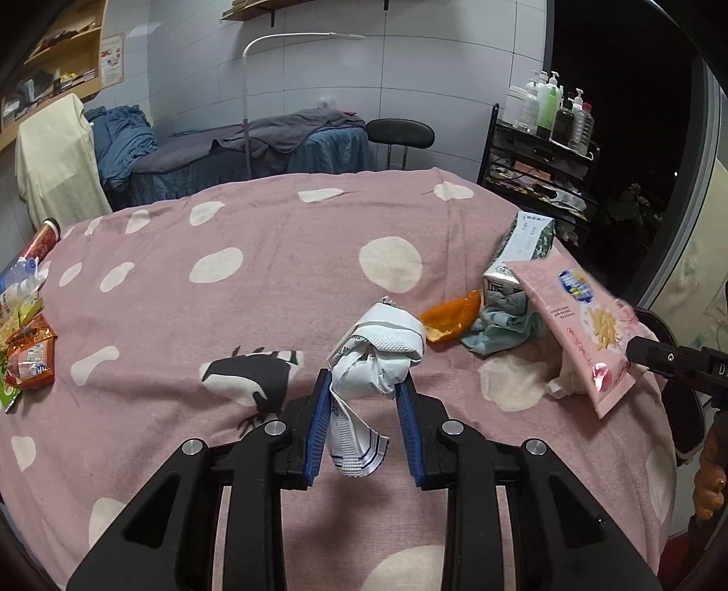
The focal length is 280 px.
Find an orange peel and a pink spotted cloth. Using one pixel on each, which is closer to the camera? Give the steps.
Orange peel: at (450, 318), depth ≈ 25.9 cm
Pink spotted cloth: at (228, 318), depth ≈ 22.2 cm
Depths: 22.2 < 25.9
Closer to the camera: pink spotted cloth
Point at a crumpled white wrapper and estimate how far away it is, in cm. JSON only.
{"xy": [375, 359], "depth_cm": 10.6}
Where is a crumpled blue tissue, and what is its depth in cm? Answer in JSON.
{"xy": [500, 330], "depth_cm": 21.9}
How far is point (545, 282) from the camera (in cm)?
17.5
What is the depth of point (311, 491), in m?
0.121
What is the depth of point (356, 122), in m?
1.037
